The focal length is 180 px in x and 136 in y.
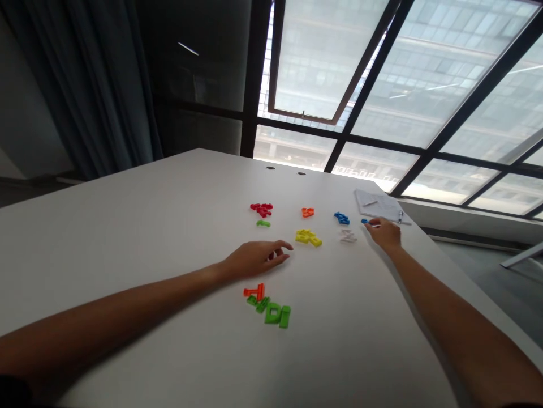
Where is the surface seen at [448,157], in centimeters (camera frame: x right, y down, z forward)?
(163.6, -57.6, 146.0)

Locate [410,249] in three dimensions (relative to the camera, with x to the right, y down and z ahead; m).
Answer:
(0.460, 0.199, 0.537)

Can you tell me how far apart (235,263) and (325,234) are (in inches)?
11.94

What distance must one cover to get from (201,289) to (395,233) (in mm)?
498

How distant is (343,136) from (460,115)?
93.4cm

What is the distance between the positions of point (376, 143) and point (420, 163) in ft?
1.771

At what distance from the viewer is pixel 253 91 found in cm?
143.6

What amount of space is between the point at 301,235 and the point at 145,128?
1.817 metres

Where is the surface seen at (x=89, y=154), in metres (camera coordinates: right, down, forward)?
(-1.626, -0.593, 1.777)

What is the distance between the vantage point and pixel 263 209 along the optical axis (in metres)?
0.604

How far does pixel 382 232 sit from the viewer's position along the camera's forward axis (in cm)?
47.0

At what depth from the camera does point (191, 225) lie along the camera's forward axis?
704mm

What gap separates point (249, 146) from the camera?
1.675 meters

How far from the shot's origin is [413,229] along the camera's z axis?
0.638m

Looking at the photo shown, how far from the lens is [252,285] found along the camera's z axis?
13.89 inches

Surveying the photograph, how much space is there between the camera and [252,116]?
1523mm

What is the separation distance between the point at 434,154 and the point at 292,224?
1.819 metres

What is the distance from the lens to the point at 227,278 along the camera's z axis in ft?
1.128
